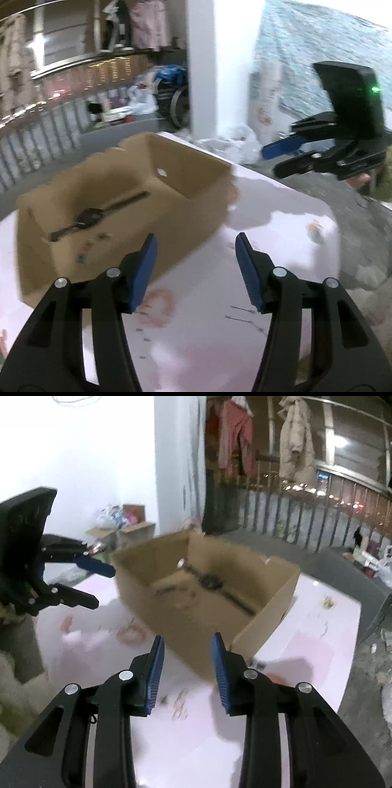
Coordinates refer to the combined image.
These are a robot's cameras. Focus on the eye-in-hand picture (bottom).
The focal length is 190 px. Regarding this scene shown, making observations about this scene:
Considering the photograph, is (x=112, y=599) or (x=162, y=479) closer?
(x=112, y=599)

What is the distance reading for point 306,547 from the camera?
193.5 centimetres

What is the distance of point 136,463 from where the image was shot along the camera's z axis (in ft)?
3.889

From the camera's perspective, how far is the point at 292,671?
25.4 cm

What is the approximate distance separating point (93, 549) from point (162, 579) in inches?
41.73

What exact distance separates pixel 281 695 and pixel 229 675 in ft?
0.087

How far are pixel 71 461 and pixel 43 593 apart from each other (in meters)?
1.629

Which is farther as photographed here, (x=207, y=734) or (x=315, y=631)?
(x=315, y=631)

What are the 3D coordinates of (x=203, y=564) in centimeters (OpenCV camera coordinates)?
(1.8, -7.0, 47.0)

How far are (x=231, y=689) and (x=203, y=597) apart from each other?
1.120ft

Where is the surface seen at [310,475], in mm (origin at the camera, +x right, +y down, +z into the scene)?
(1042, -1043, 1186)

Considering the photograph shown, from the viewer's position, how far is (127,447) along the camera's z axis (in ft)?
3.733

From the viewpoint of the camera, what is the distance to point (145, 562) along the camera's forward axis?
41.3cm

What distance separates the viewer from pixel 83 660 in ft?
0.869

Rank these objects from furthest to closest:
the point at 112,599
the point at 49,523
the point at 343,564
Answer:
the point at 49,523
the point at 343,564
the point at 112,599

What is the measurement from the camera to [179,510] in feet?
4.791

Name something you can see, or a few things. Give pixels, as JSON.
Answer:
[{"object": "pinkish ring-like bracelet", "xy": [131, 633]}]

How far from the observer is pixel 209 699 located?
226mm
